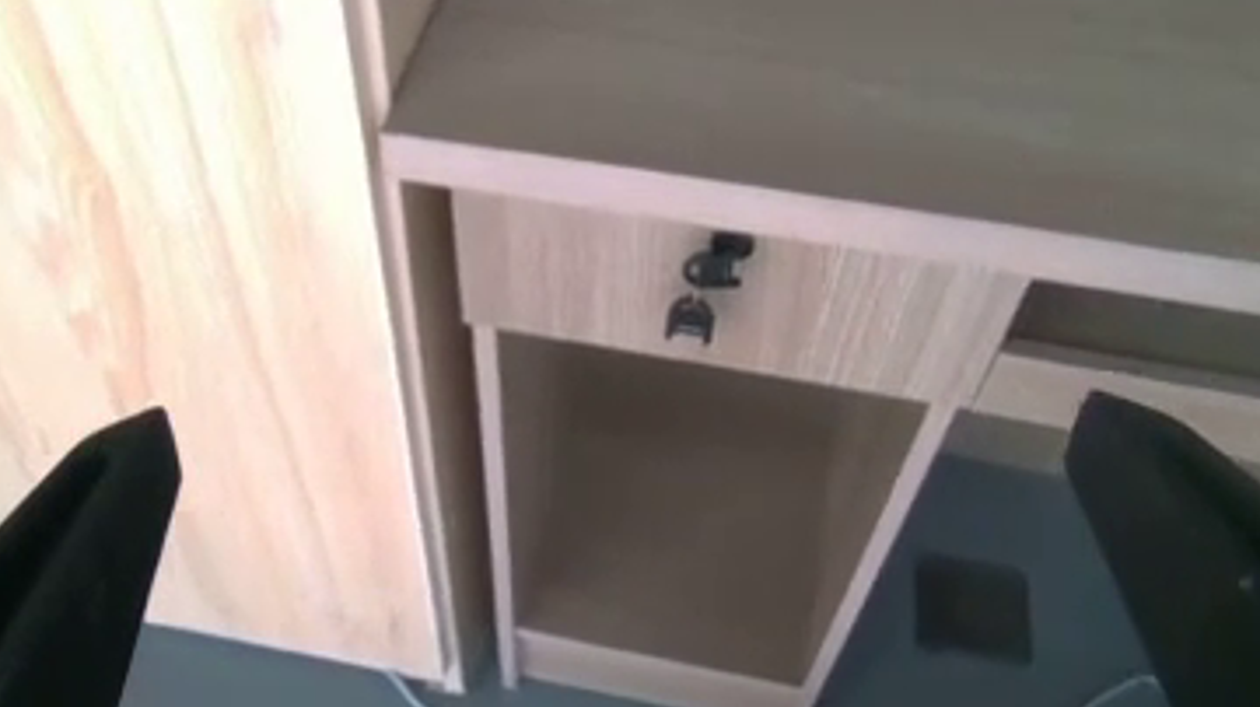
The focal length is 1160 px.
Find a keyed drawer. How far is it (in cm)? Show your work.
Pixel: (810, 313)
Edge pixels: (461, 256), (997, 342)
Size in the image = √((997 - 461)² + (342 - 256)²) = 543 px
Physical size ≈ 29.1 cm
Depth = focal length · physical size / size in the image = 1160 · 29.1 / 543 = 62.2 cm
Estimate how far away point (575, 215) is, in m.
0.595
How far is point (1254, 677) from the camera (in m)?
0.100
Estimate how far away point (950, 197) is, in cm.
53.7
